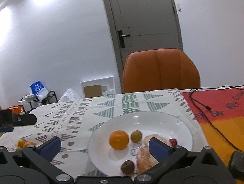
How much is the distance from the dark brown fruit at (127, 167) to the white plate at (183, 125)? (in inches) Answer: roughly 5.7 inches
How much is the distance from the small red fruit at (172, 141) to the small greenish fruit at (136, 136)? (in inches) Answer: roughly 3.2 inches
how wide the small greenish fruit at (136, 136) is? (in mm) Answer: That'd be about 26 millimetres.
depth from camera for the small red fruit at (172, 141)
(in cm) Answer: I'd say 22.6 centimetres.
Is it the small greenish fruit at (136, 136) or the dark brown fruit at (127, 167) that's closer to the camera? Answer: Looks like the dark brown fruit.
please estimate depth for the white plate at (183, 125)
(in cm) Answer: The camera is 25.0 centimetres from the white plate at (183, 125).
